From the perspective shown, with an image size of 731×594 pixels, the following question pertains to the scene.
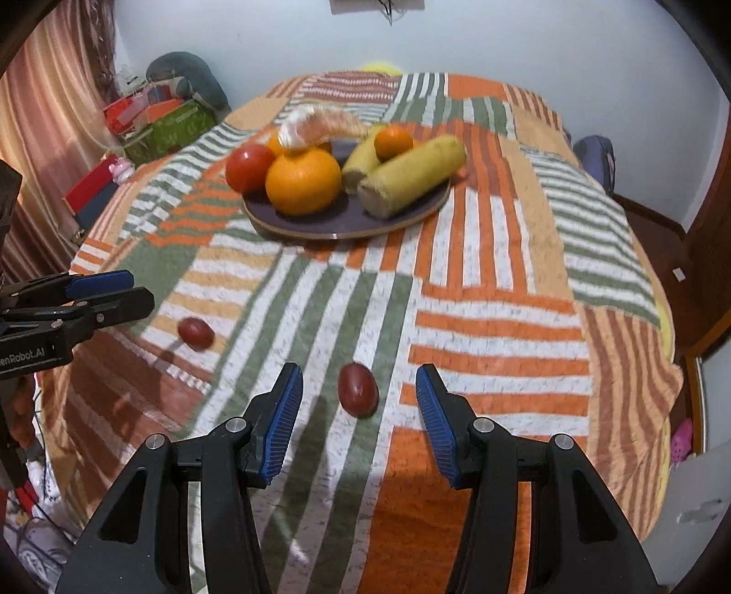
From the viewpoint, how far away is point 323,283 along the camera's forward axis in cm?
18.6

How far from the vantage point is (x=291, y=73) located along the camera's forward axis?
1.050 metres

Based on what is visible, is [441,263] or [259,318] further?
[441,263]

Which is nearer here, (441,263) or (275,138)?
(441,263)

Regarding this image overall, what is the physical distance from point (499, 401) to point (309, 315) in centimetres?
12.1

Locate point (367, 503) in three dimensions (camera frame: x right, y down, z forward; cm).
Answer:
(0.5, 9.1, 10.6)

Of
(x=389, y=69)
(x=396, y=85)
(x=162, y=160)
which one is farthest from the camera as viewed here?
(x=389, y=69)

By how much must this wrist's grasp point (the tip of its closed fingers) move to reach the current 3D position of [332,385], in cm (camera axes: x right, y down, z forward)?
(-1.5, 0.9, 2.0)

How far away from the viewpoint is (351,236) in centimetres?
19.3

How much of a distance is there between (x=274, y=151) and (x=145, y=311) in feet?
0.603

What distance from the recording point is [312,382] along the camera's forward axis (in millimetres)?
150

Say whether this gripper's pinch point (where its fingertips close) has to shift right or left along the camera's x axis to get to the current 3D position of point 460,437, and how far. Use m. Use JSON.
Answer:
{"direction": "right", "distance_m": 0.029}

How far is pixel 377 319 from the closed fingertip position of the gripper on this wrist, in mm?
52

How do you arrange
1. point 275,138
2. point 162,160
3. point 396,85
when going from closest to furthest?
point 275,138 < point 162,160 < point 396,85

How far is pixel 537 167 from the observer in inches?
10.32

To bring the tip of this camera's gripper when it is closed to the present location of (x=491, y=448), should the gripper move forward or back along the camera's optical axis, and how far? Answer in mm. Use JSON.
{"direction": "back", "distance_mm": 64}

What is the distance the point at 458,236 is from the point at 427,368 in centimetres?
13.5

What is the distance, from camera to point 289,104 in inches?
17.37

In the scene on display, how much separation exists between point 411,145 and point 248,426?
0.782ft

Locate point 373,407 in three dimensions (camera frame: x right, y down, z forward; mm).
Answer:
(8, 53, 138)

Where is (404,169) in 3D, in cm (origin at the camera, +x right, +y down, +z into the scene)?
(3.6, -10.3, 20.0)

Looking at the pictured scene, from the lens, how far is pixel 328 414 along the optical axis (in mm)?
138

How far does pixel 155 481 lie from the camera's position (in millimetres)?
47

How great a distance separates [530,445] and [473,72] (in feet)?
4.648

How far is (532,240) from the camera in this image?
0.195 m

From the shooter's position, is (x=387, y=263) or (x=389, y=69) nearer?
(x=387, y=263)

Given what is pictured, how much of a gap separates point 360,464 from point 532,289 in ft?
0.518
